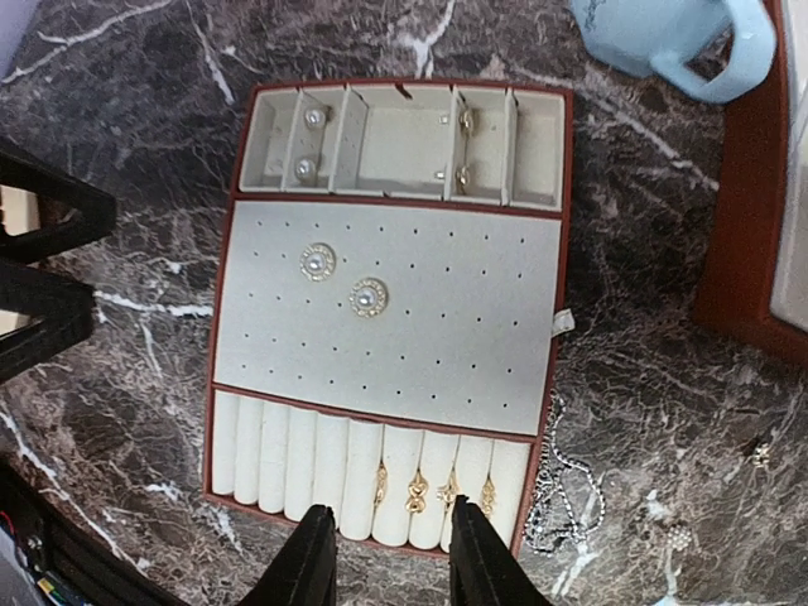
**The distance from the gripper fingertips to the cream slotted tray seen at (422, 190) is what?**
142 mm.

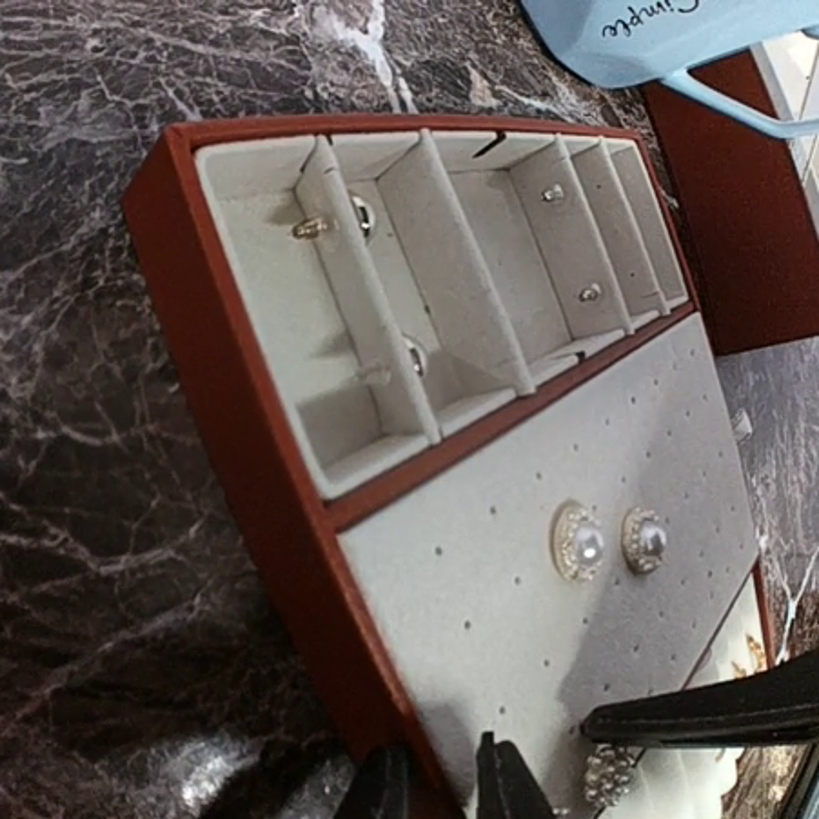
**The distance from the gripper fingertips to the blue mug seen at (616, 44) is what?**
209 mm.

